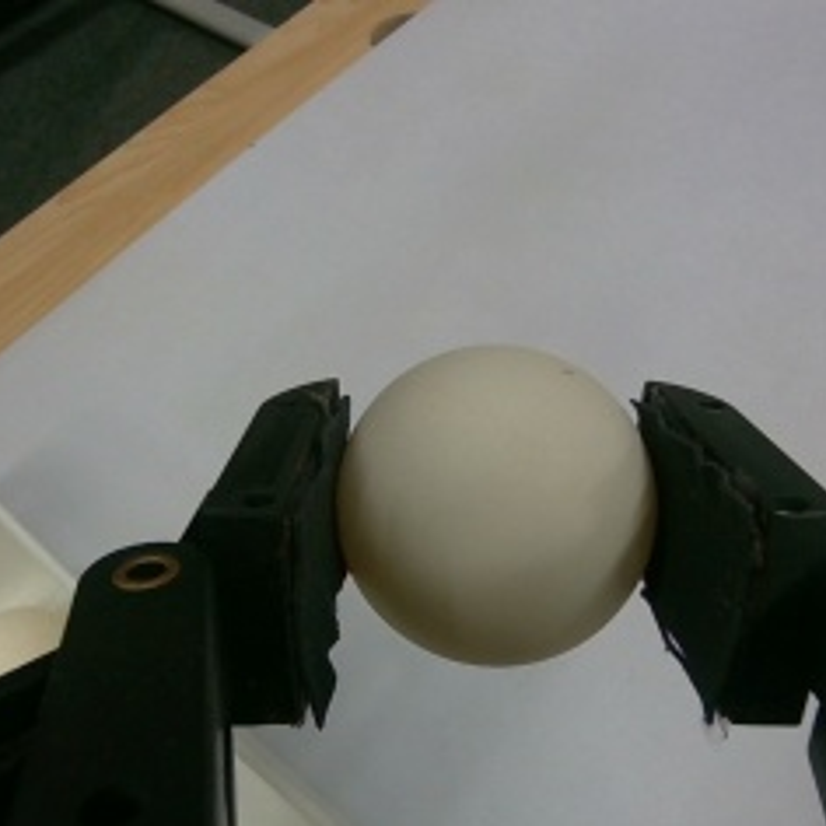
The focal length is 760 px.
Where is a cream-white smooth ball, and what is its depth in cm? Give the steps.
Location: (495, 477)
Opposite edges: (337, 505), (652, 505)
Size in pixels = 652 - 337 = 315 px
Physical size ≈ 3.8 cm
Depth = focal length * physical size / size in pixels = 760 * 3.8 / 315 = 9.2 cm
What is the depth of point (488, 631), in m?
0.087
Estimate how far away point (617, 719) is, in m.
0.247
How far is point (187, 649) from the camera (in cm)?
6.2
